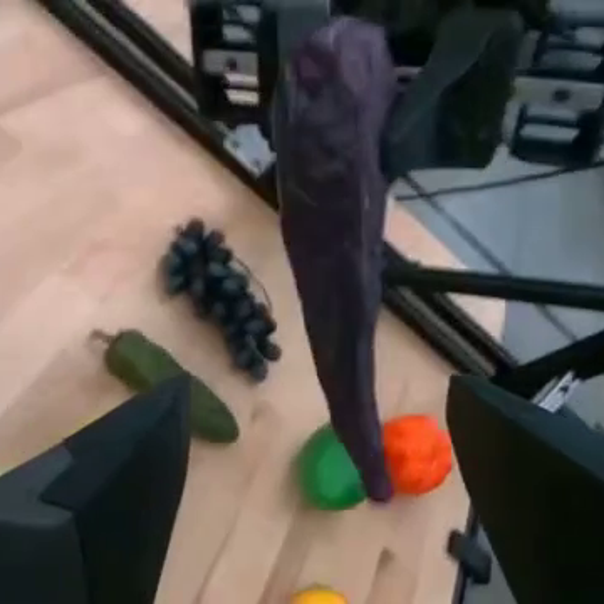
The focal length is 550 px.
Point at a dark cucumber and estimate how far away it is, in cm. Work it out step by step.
Pixel: (138, 361)
Edge pixels: (98, 332), (239, 436)
Apparent size = sqrt((239 - 98)**2 + (436 - 332)**2) = 175 px
Real size ~ 14.2 cm
Distance = focal length * real size / apparent size = 550 * 14.2 / 175 = 44.6 cm
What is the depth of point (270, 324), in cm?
49.4
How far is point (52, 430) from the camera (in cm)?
38.7
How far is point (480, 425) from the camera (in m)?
0.091
